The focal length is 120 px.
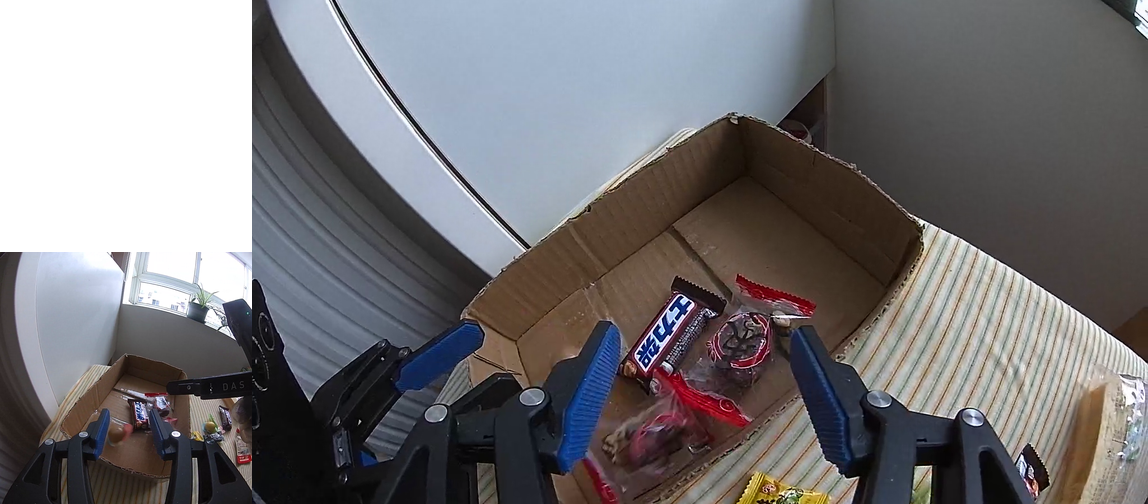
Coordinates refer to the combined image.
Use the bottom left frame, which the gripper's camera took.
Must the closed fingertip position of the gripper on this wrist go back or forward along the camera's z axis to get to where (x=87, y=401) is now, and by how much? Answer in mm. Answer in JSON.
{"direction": "forward", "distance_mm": 60}

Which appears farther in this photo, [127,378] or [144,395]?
[127,378]

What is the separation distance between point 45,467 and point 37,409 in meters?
0.14

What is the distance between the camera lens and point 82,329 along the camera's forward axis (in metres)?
0.26

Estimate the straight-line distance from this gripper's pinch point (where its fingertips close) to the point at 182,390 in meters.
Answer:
0.07

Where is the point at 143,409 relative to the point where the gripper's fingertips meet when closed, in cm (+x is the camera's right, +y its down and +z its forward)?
(3.0, 2.2, 9.0)

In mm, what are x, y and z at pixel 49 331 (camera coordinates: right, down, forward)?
(-118, -73, 148)

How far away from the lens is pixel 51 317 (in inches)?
5.51

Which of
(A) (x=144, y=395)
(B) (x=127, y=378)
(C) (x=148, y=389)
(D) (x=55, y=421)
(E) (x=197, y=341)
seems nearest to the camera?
(D) (x=55, y=421)

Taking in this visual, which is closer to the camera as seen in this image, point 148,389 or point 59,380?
point 59,380

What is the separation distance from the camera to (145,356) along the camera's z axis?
30.68 inches

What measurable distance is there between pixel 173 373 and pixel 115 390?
15.6 centimetres

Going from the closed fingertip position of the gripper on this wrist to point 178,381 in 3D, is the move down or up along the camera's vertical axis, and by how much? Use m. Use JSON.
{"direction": "up", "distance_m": 0.033}

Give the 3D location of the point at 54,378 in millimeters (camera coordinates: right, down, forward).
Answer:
(-130, 0, 190)

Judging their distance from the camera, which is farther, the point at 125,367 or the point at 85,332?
the point at 125,367

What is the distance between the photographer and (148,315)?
2.063 ft

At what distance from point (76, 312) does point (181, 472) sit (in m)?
0.28

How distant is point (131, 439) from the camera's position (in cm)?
18.5

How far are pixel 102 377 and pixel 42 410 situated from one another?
0.408ft

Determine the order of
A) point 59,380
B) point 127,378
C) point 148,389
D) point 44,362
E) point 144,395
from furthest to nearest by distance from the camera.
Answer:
point 127,378, point 148,389, point 144,395, point 59,380, point 44,362

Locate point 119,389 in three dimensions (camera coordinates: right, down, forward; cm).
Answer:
(-1.6, 2.6, 28.5)

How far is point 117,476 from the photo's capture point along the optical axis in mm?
131

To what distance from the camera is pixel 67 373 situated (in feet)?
0.77

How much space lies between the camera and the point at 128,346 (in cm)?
75.8

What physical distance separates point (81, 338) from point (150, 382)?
216 millimetres

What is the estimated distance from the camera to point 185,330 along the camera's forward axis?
63.8 cm

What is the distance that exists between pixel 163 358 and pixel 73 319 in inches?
26.27
